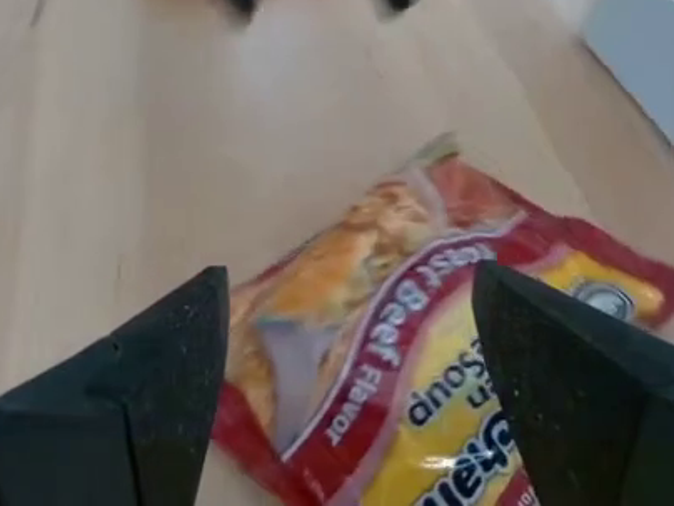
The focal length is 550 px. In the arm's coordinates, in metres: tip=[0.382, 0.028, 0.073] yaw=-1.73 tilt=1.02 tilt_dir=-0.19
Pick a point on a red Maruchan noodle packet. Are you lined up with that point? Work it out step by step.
Red Maruchan noodle packet: pixel (357, 406)
Going straight down, the gripper lands at: (322, 390)
Gap right in the picture ≈ 0.009 m
Gap up in the picture ≈ -0.005 m
Picture right, in the arm's axes = (cos(yaw), sin(yaw)) = (cos(-1.73), sin(-1.73)) = (-0.159, -0.987)
Picture up, in the arm's axes = (-sin(yaw), cos(yaw)) = (0.987, -0.159)
Move = gap right * picture right + gap up * picture up = 0.009 * (-0.159, -0.987) + (-0.005) * (0.987, -0.159) = (-0.006, -0.008) m
Goal = tip + move = (0.382, 0.028) + (-0.006, -0.008) = (0.376, 0.020) m
Distance to move = sqrt((-0.006)^2 + (-0.008)^2) = 0.010 m
Lined up (within 0.02 m)? 0.010 < 0.02, so yes
